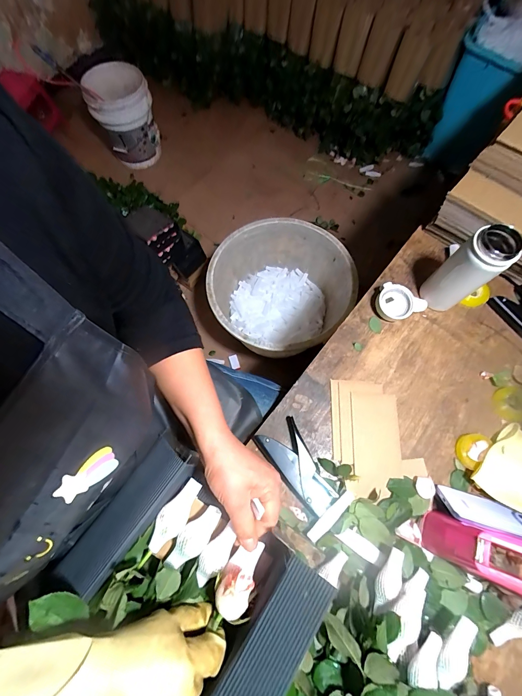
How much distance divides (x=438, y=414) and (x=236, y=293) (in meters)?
1.00

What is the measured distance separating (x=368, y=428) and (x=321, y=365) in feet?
0.44

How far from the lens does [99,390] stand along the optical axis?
0.25 meters

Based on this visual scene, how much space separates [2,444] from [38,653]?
189 millimetres

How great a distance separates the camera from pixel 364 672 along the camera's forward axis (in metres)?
0.36

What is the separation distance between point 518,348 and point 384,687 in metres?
0.56

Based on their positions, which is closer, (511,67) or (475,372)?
(475,372)

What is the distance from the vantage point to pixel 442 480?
1.660ft

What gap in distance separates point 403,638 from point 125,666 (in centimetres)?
32.5

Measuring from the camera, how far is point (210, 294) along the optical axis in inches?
43.42

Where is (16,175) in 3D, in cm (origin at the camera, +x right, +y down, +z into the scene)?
(-13.7, -9.7, 17.1)

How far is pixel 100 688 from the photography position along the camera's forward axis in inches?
9.43

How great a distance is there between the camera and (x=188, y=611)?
0.32m

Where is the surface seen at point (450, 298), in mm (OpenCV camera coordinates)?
(349, -92, 564)

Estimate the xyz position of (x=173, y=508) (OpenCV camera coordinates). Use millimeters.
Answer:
(-103, 188, 357)

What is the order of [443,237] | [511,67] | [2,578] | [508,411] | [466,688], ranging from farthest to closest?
[511,67] → [443,237] → [508,411] → [466,688] → [2,578]

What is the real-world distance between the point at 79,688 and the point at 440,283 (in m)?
0.67

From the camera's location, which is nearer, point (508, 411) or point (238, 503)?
point (238, 503)

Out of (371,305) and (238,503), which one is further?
(371,305)

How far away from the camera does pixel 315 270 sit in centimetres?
128.3

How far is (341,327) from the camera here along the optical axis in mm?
593

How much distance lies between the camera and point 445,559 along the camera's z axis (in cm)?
44.2

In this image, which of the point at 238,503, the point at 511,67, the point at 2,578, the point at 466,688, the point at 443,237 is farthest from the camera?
the point at 511,67
